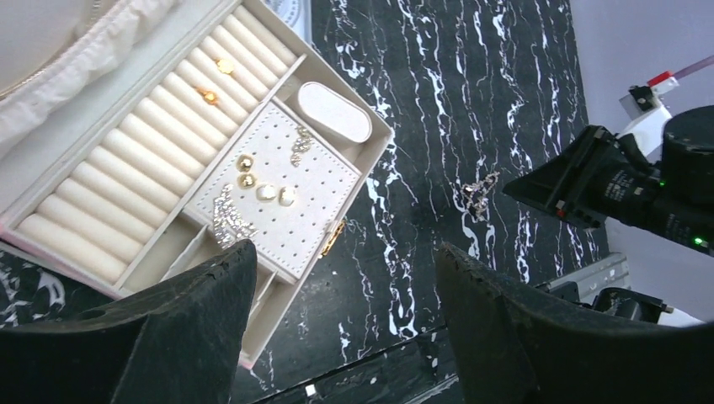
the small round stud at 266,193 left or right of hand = left
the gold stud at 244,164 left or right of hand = left
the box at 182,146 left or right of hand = left
